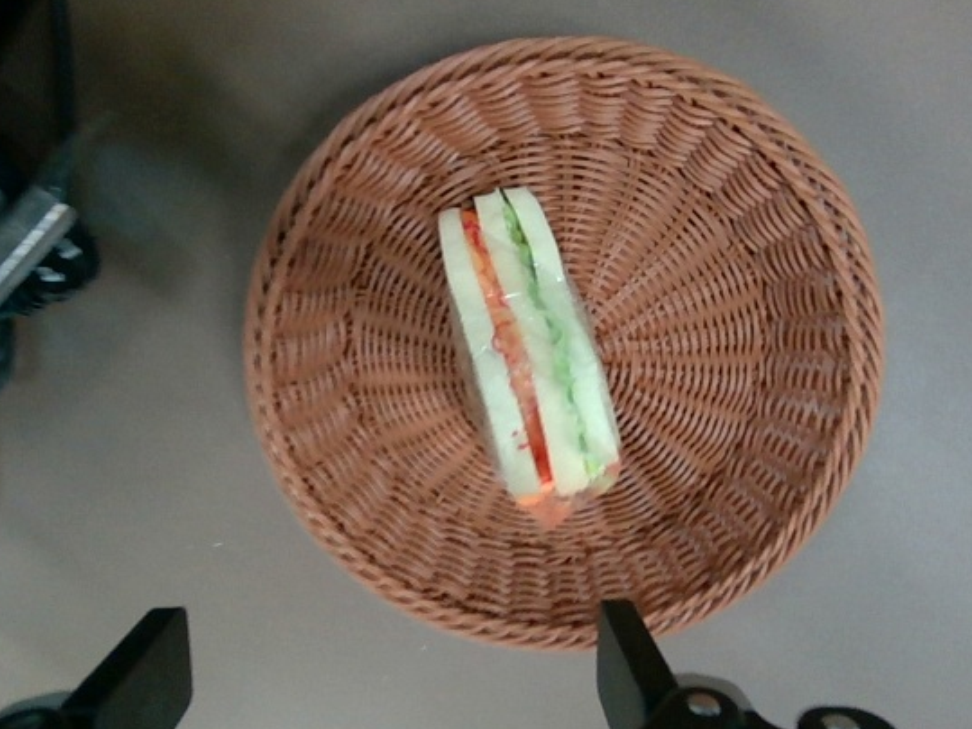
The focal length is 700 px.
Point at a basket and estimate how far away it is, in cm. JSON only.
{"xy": [736, 507], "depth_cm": 36.3}
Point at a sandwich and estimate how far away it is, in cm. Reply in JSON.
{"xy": [527, 358], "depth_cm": 28.0}
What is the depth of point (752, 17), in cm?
32.7
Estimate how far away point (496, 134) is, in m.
0.332
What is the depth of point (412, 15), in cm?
33.4
